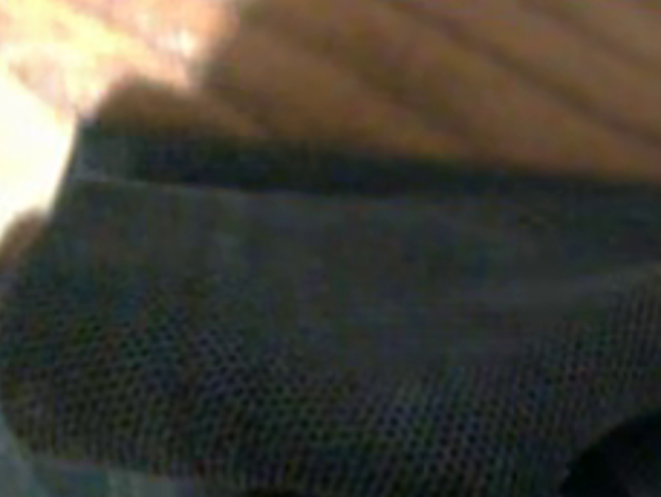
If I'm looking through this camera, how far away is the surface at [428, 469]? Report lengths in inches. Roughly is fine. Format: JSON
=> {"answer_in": 4}
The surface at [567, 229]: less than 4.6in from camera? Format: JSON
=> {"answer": false}
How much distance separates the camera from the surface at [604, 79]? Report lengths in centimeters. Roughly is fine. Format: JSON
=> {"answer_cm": 15}
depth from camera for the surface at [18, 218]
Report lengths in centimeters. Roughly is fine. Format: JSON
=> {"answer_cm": 16}
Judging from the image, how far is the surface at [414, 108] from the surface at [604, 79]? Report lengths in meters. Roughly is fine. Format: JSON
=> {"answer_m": 0.03}
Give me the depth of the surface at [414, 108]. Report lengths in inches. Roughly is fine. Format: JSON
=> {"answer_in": 6}
